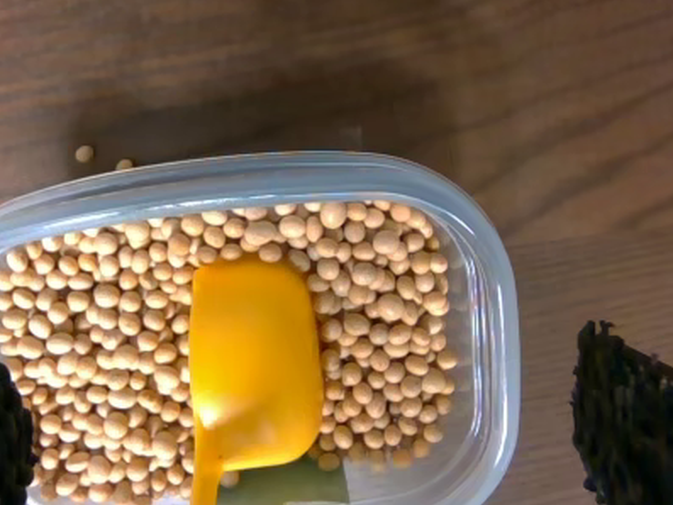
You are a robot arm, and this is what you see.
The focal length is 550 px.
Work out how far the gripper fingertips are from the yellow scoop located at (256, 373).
5.8 centimetres

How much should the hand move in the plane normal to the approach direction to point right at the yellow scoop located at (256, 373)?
left by 0.6 centimetres and down by 3.4 centimetres

